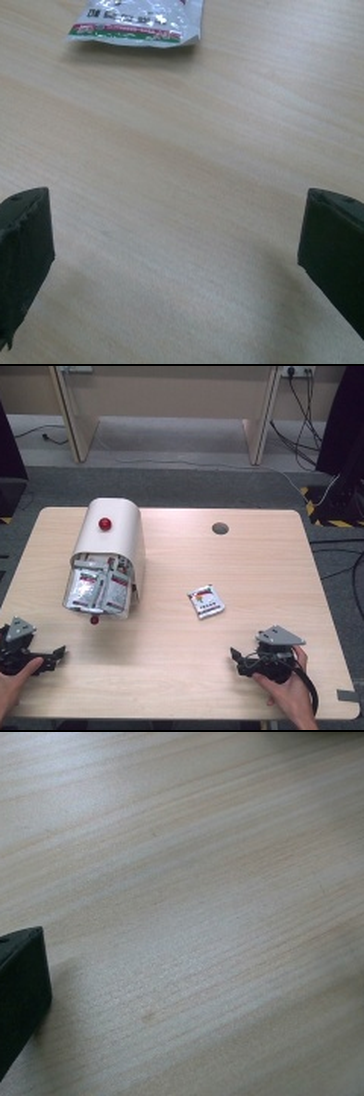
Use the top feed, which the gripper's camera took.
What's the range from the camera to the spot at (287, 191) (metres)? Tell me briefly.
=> Maybe 0.134 m.
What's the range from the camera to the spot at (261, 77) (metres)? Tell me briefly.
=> Maybe 0.170 m.
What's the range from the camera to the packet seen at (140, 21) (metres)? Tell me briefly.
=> Maybe 0.173 m.
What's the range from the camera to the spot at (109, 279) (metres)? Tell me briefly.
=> Maybe 0.109 m.
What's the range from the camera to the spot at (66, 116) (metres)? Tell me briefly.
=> Maybe 0.147 m.
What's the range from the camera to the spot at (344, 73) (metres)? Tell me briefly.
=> Maybe 0.176 m.
